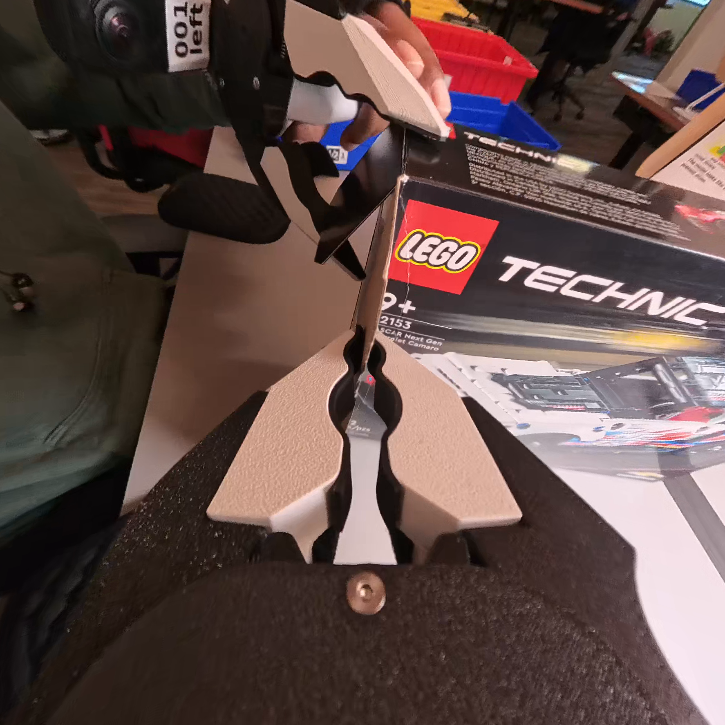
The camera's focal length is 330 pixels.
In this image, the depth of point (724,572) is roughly 33 centimeters.
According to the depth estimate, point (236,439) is 8 centimeters from the camera.
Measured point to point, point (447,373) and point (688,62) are 574 centimeters apart.
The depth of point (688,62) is 346 centimeters.
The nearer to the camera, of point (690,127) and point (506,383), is point (506,383).
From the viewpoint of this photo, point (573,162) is 16 centimeters away.
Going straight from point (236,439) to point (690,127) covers 65 centimeters.
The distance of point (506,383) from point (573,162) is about 12 centimeters.
